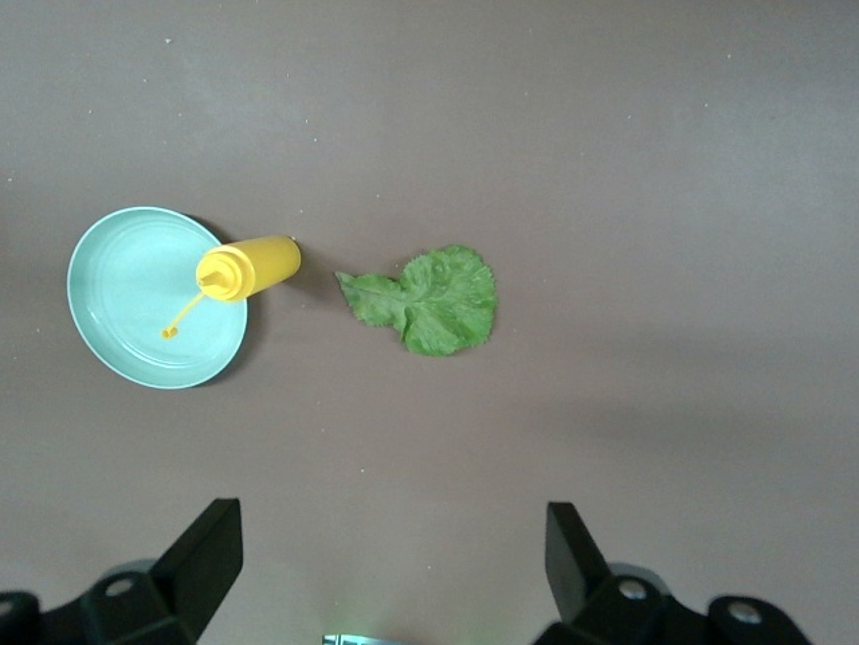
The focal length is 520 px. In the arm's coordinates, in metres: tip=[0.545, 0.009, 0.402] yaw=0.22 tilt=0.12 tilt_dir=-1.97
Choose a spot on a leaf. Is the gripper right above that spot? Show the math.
Leaf: pixel (439, 305)
Going straight down, the gripper lands at: (444, 302)
Gap right in the picture ≈ -0.005 m
Gap up in the picture ≈ -0.003 m
Picture right, in the arm's axes = (cos(yaw), sin(yaw)) = (cos(0.22), sin(0.22)) = (0.976, 0.218)
Picture up, in the arm's axes = (-sin(yaw), cos(yaw)) = (-0.218, 0.976)
Move = gap right · picture right + gap up · picture up = -0.005 · (0.976, 0.218) + (-0.003) · (-0.218, 0.976) = (-0.004, -0.004) m
New position = tip + move = (0.545, 0.009) + (-0.004, -0.004) = (0.541, 0.005) m
Distance to move = √((-0.004)² + (-0.004)²) = 0.006 m
Lined up (within 0.02 m)? 0.006 < 0.02, so yes
